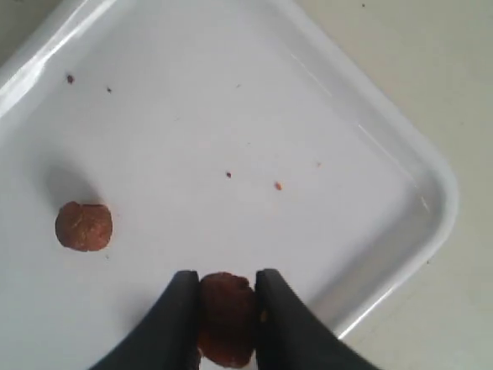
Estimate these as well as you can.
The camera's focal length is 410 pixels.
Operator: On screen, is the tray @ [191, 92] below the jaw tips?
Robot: No.
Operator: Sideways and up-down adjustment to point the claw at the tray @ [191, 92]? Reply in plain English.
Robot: Slide 15 mm left and 47 mm up.
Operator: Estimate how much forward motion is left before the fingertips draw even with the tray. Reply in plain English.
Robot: 96 mm ahead.
